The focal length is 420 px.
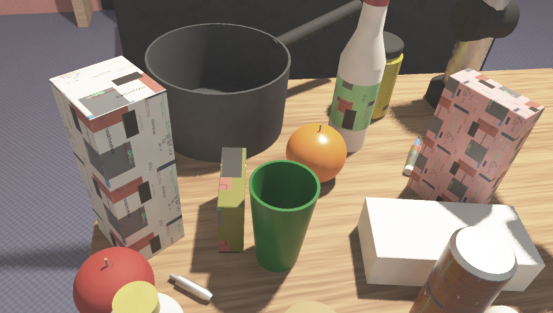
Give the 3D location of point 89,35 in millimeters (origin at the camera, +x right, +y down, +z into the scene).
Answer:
(-1161, -752, 2612)

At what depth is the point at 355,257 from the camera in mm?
484

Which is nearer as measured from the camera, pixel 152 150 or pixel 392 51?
pixel 152 150

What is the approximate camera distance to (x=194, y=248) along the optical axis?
0.479m

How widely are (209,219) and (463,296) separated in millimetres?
291

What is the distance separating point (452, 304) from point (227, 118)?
32.9cm

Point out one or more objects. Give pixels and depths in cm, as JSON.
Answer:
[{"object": "plug", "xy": [192, 287], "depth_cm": 43.1}, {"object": "box", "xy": [424, 233], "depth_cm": 45.2}, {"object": "pot", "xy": [225, 72], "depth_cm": 71.0}]

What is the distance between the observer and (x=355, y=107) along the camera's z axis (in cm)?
57.0

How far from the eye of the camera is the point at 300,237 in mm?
425

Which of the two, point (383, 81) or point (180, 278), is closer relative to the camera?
point (180, 278)

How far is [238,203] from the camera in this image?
16.89 inches

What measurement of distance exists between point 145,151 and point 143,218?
82mm

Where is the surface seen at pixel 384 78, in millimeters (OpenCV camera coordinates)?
(162, -117, 631)

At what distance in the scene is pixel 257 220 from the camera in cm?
40.9

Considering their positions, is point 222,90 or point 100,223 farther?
point 222,90

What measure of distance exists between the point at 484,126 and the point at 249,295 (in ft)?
1.011

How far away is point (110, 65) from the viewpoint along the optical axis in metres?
0.379

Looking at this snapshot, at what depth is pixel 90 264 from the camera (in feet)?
1.255
